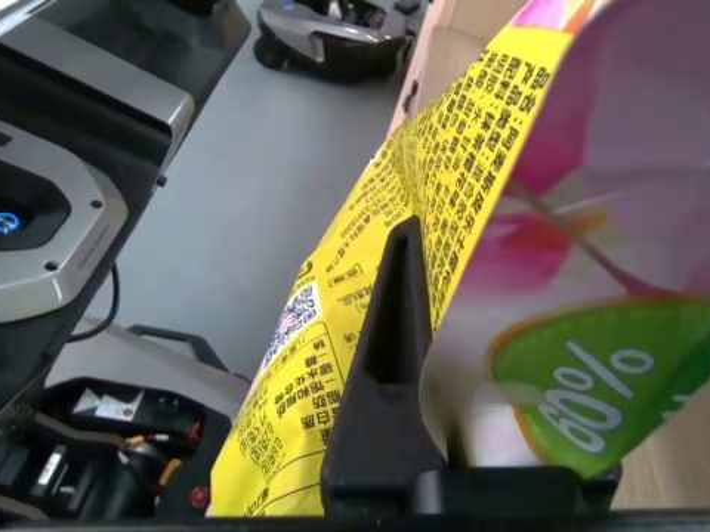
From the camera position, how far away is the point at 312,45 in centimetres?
197.8

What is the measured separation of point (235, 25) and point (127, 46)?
0.461ft

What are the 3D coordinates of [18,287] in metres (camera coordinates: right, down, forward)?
(-0.202, 0.013, 0.308)

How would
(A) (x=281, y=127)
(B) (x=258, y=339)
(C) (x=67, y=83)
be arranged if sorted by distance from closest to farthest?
(C) (x=67, y=83), (B) (x=258, y=339), (A) (x=281, y=127)

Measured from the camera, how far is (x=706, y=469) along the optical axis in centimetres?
38.2

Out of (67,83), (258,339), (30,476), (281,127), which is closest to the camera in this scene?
(67,83)

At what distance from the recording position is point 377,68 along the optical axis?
2.12m

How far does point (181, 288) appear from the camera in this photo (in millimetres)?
1271

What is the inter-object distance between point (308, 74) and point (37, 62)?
1.81 m

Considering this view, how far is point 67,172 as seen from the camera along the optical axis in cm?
36.9

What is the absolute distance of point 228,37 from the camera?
1.779 feet

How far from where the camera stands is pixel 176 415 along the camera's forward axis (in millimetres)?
895

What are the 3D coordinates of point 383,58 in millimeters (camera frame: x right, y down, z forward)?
(129, -896, 2089)

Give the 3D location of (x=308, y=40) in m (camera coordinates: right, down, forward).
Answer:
(-0.182, -0.906, 1.968)

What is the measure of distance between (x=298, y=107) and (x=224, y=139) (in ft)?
1.23

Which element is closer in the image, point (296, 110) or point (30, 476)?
point (30, 476)

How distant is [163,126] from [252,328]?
2.839 feet

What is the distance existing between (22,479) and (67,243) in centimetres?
63.6

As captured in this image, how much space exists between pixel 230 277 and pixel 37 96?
3.113 ft

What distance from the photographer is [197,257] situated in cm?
134.6

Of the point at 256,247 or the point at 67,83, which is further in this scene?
the point at 256,247

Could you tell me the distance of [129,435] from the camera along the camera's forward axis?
34.63 inches

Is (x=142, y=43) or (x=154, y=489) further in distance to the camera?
(x=154, y=489)
